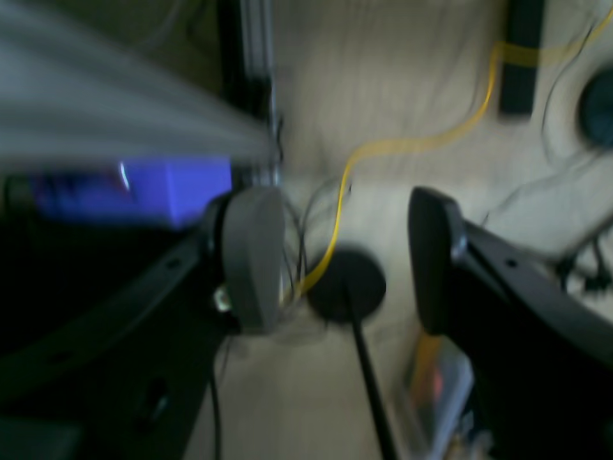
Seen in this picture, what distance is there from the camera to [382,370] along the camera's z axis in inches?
38.81

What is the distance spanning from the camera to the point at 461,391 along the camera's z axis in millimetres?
683

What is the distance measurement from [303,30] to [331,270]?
578 mm

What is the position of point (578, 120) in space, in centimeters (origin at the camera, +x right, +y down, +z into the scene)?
(69.8, -28.1, 82.2)

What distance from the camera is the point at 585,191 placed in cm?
85.9

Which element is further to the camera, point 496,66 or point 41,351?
point 496,66

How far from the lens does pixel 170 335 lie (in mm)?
74

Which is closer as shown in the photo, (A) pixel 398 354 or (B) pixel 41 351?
(B) pixel 41 351

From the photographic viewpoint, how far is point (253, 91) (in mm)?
802

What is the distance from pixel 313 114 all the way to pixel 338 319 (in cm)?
53.3

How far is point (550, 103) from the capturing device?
817mm

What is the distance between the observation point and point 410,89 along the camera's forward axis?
2.709 feet

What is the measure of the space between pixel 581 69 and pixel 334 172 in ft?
2.186

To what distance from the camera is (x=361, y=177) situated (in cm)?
87.8

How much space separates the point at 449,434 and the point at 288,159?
0.719 metres

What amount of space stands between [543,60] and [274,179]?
2.363 ft

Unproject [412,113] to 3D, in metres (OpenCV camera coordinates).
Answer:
(0.263, -0.287, 0.838)

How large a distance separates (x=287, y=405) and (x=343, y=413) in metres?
0.169

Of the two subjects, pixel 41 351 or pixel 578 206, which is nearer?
pixel 41 351

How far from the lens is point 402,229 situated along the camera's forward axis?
0.901 meters

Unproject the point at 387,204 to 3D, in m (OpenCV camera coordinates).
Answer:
(0.212, -0.067, 0.890)
